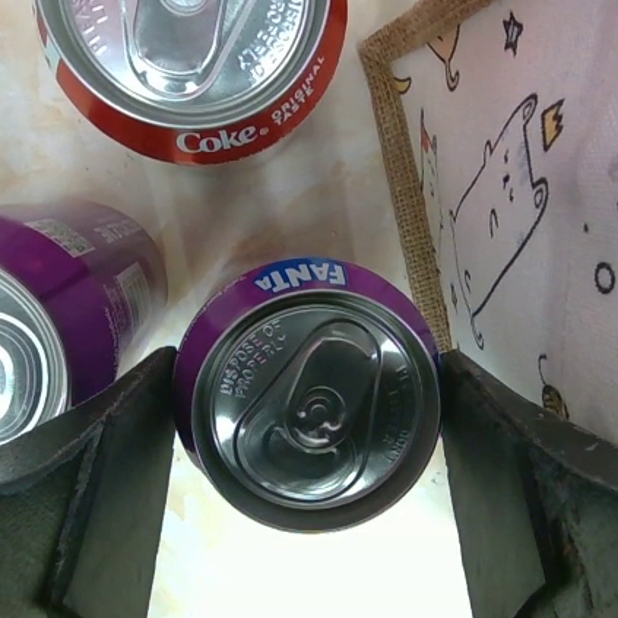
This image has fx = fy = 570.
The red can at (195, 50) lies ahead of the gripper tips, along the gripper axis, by 22 mm.
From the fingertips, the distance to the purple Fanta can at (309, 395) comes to 28 mm.
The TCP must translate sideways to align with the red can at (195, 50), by 23 mm to the left.
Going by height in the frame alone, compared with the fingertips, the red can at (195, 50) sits higher.
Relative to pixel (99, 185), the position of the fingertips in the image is lower.
